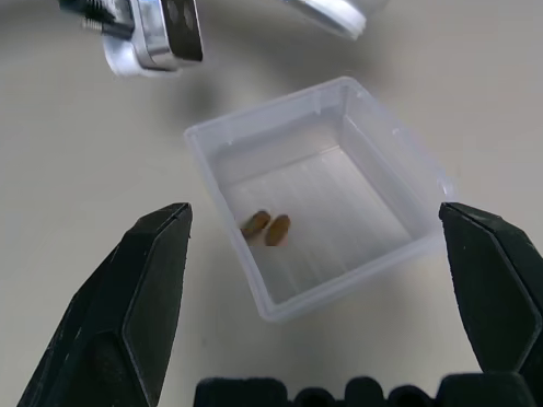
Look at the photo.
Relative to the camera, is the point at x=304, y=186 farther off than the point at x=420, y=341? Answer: yes
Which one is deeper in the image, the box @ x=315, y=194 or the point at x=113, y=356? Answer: the box @ x=315, y=194
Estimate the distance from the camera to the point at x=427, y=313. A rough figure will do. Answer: roughly 205 millimetres
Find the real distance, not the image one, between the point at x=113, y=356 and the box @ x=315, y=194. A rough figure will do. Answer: roughly 185 millimetres
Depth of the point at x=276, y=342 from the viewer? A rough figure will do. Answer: roughly 200 millimetres
